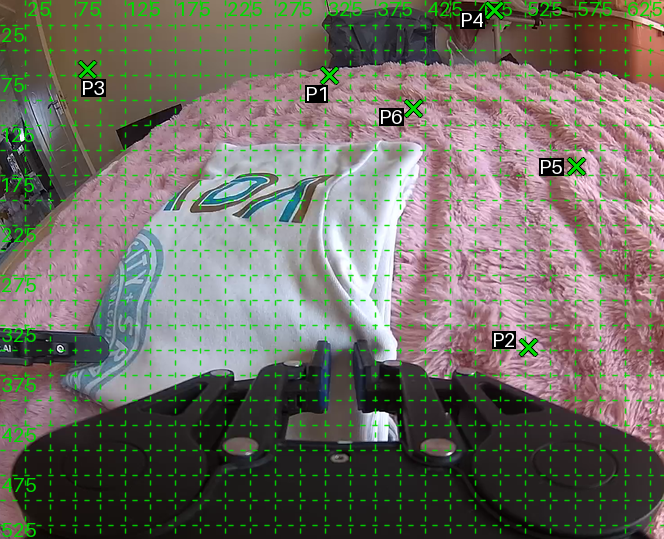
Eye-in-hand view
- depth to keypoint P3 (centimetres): 167.8
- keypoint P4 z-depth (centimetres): 97.7
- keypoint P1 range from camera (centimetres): 79.0
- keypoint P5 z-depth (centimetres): 25.5
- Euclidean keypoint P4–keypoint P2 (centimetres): 154.3
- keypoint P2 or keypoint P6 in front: keypoint P2
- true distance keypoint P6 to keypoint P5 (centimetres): 24.7
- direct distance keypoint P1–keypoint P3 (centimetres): 230.6
